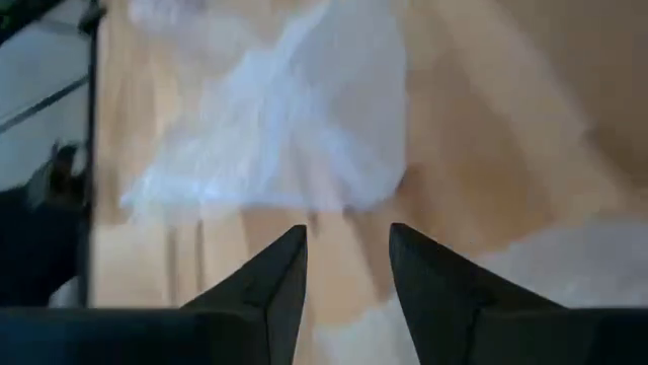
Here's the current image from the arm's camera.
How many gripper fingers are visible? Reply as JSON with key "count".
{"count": 2}
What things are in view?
Thin white sheets, a light brown surface, black gripper
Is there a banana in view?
No, there isn't.
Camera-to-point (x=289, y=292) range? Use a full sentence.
The camera's distance to point (x=289, y=292) comes out to 71 millimeters.
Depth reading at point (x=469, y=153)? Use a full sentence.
In this image, the depth of point (x=469, y=153) is roughly 239 millimeters.
